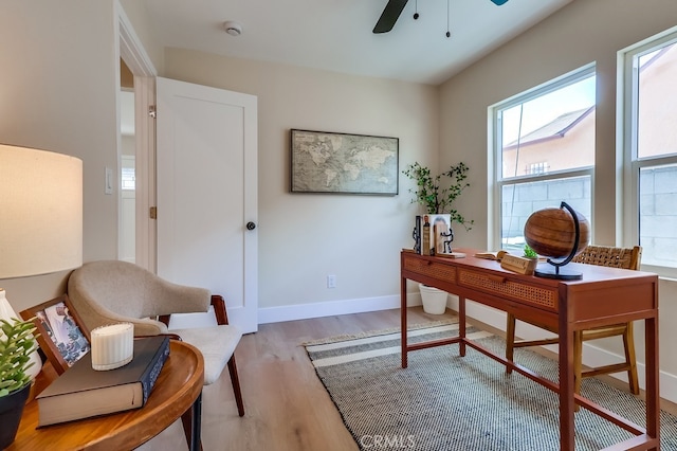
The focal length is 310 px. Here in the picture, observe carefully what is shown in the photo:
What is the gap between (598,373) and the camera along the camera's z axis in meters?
1.58

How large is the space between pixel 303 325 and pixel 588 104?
110 inches

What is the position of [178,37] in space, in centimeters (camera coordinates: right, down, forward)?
(-129, -151, 249)

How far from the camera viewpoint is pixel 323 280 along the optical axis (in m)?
3.10

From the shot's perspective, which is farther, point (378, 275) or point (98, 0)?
point (378, 275)

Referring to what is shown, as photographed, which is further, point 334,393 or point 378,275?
point 378,275

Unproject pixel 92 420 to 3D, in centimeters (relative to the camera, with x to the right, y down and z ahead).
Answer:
(-50, 40, 63)

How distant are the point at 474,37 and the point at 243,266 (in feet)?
8.85

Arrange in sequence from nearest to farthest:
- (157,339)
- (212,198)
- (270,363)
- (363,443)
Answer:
(157,339), (363,443), (270,363), (212,198)

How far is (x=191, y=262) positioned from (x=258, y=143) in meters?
1.21

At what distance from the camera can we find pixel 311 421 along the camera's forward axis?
1.53 metres

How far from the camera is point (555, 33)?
2.25 m

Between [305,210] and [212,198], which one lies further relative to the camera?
[305,210]

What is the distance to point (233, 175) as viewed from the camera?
2594 mm

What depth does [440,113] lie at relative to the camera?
3484mm

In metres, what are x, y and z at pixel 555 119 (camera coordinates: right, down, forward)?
(1.66, -0.81, 2.36)

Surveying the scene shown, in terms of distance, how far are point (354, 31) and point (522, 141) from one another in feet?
5.50

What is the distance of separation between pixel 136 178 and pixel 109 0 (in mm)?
1221

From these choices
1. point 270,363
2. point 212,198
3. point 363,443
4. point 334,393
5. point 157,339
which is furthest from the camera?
point 212,198

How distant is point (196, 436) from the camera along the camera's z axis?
34.4 inches

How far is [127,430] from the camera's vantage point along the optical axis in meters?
0.61

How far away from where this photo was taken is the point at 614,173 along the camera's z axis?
76.0 inches

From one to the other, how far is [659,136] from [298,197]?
2556mm
